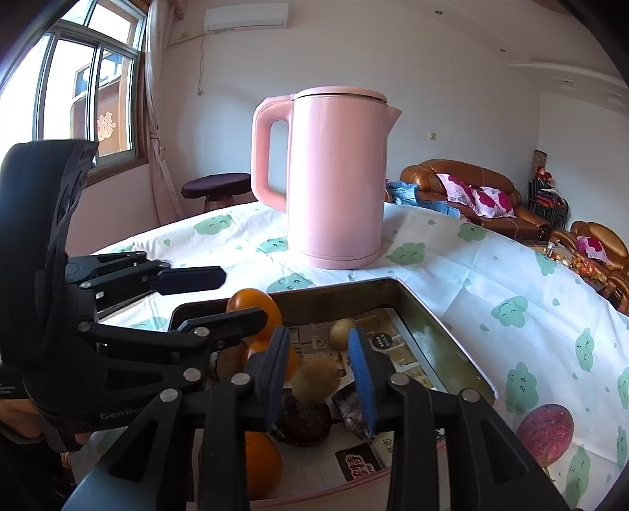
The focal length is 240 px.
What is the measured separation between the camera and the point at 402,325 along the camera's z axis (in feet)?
0.706

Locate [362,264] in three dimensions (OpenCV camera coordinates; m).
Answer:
(0.061, -0.009, 0.322)

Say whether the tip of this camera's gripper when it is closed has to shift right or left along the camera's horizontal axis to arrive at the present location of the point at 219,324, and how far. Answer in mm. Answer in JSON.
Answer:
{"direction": "left", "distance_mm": 53}

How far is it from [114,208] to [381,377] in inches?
77.94

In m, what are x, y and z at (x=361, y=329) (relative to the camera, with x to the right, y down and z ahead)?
(0.021, 0.028, 0.112)

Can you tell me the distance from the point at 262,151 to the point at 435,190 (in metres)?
2.282

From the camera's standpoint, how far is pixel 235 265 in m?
0.315

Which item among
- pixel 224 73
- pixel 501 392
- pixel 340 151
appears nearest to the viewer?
pixel 501 392

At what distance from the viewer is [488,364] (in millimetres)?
176

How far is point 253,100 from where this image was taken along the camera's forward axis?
178.9 cm

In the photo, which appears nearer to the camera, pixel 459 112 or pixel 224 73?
pixel 224 73

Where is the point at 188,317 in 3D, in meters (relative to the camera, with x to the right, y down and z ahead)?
(-0.105, 0.038, 0.175)

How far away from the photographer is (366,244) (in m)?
0.312

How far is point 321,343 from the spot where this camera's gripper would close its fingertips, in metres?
0.081

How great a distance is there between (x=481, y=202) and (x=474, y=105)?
1471 millimetres

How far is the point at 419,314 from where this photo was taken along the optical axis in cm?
19.0

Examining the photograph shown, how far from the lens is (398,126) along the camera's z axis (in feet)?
7.089

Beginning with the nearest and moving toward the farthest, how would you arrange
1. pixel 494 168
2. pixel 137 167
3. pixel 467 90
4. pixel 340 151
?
pixel 340 151, pixel 137 167, pixel 467 90, pixel 494 168

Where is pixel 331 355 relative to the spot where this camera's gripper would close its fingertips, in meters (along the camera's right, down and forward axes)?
(0.011, 0.035, 0.066)

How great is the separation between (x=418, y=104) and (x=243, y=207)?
2.683 m

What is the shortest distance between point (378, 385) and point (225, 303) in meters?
0.143

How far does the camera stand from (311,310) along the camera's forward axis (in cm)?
21.1

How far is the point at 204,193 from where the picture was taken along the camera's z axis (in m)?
1.649

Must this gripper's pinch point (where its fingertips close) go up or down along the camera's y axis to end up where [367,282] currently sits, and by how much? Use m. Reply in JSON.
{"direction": "up", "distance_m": 0.026}

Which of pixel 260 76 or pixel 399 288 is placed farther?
pixel 260 76

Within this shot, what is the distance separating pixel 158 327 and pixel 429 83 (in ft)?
10.256

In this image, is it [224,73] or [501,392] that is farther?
[224,73]
